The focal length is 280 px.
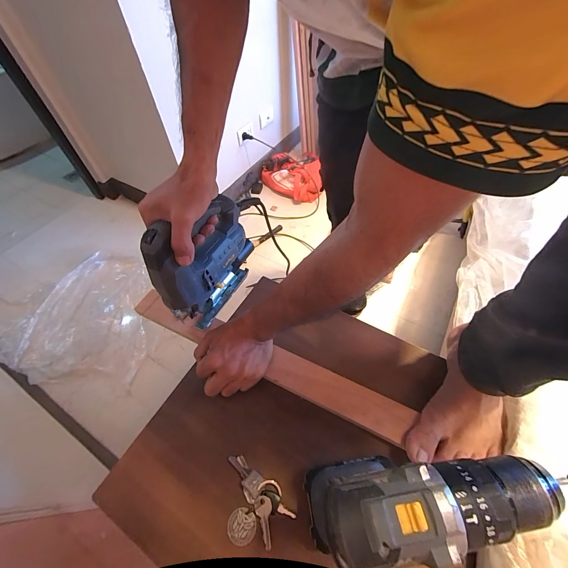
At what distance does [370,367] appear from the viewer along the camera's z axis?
44.4 cm

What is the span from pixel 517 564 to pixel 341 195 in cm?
54.1

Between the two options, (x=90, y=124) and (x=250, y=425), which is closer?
(x=250, y=425)

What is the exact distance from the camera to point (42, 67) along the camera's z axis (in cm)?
105.1

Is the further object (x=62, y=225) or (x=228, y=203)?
(x=62, y=225)

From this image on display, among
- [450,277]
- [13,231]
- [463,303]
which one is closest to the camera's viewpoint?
[463,303]

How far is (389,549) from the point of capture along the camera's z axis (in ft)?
0.535

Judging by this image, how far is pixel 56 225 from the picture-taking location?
1547 millimetres

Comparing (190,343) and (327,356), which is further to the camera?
(190,343)

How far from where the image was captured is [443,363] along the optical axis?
43.3 cm

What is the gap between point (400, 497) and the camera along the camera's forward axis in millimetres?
178

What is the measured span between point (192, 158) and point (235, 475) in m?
0.407

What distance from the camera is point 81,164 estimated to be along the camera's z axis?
139.9cm

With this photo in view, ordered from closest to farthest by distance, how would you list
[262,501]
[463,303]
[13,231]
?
[262,501], [463,303], [13,231]

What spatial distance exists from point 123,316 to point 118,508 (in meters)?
0.817

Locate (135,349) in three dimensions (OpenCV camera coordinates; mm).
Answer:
(-546, 239, 1011)

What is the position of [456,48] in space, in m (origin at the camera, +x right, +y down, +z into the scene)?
(0.062, -0.085, 0.099)

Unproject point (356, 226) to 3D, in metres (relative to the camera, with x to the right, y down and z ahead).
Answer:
(0.058, -0.046, 0.221)

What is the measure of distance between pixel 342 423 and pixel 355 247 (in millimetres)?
289

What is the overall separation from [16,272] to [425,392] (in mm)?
1723

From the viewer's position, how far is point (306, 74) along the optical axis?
1.358 metres

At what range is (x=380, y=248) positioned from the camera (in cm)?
21.1

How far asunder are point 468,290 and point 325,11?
0.510m
